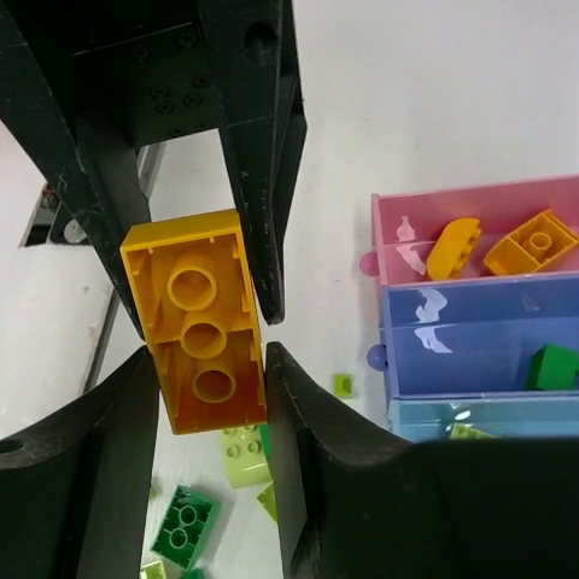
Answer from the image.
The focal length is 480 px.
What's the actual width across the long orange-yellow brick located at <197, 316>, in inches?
1.2 in.
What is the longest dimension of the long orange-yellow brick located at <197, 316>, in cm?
6.5 cm.
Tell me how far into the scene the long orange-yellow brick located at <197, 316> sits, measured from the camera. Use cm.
13.5 cm.
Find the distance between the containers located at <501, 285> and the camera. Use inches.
12.0 in.
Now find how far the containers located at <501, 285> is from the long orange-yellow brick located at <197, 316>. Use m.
0.249 m.
